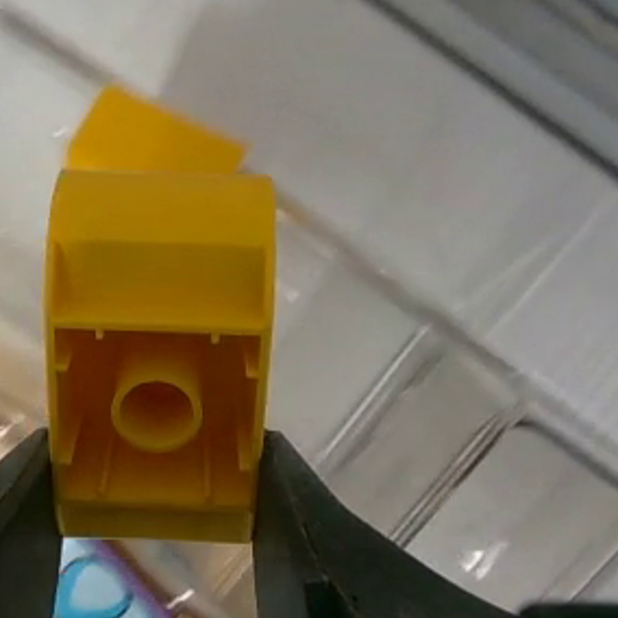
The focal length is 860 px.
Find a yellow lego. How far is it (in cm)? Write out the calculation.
Position in the image: (159, 240)
Endpoints: (46, 310), (270, 320)
Size in pixels = sqrt((270 - 46)^2 + (320 - 310)^2) = 224 px
True size ≈ 3.2 cm
Distance from the camera = focal length * true size / size in pixels = 860 * 3.2 / 224 = 12.3 cm
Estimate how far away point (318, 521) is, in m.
0.101
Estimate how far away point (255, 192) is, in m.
0.128
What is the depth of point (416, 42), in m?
0.210
